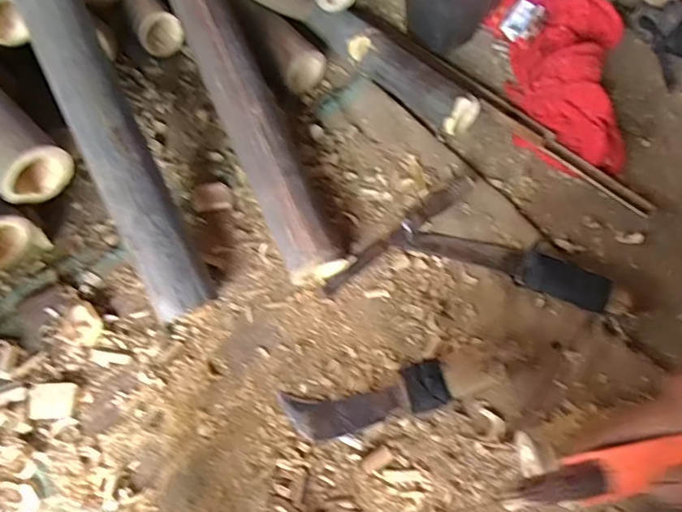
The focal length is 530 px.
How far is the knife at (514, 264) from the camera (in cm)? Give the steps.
Opposite edges: (405, 225), (630, 302)
Actual span parallel to the image plane ≈ 29.3 cm
Span in the image = √((630 − 405)² + (302 − 225)²) = 238 px
Distance = focal length × actual span ÷ span in the image = 530 × 29.3 ÷ 238 = 65.2 cm
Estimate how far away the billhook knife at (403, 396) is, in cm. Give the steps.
Opposite edges: (289, 420), (500, 370)
Actual span parallel to the image plane ≈ 23.4 cm
Span in the image = √((500 − 289)² + (420 − 370)²) = 217 px
Distance = focal length × actual span ÷ span in the image = 530 × 23.4 ÷ 217 = 57.2 cm
